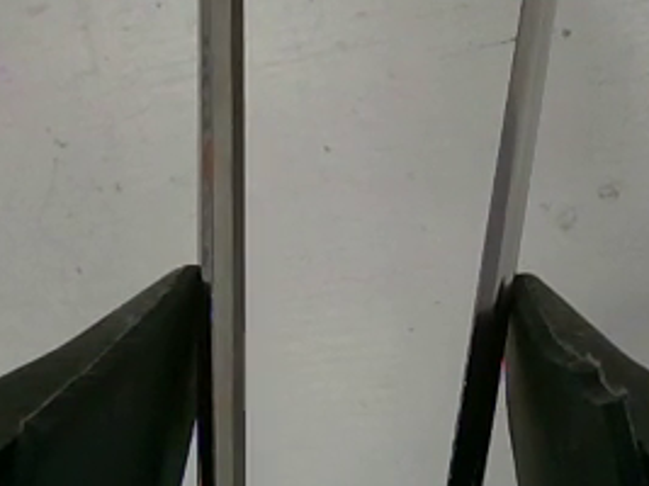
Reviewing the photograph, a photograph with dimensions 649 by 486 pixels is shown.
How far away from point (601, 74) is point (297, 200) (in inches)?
4.50

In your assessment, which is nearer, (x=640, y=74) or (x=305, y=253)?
(x=640, y=74)

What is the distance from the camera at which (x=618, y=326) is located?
0.919ft

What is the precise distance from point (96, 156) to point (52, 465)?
0.992ft

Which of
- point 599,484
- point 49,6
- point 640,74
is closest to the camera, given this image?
point 599,484

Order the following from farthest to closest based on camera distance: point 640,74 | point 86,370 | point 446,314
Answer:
point 446,314 → point 640,74 → point 86,370

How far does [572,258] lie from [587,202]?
0.058 feet

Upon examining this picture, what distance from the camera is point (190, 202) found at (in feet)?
1.170

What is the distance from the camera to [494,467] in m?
0.309

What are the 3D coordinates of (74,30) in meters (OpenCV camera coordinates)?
(-0.097, -0.083, 0.373)

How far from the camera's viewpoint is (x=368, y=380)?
329 millimetres

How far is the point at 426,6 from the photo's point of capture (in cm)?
29.5

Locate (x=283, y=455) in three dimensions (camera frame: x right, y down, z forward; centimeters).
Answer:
(-1.4, 7.7, 35.4)

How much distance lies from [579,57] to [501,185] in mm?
48

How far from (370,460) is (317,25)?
0.493 feet

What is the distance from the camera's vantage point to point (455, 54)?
0.292m

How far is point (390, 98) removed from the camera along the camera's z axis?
0.307 m

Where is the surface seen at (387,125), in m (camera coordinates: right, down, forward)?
(0.021, -0.039, 0.309)

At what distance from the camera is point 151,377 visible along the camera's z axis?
0.120m

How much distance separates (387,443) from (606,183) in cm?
11.9

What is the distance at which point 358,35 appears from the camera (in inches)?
12.15

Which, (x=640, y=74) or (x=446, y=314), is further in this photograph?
(x=446, y=314)
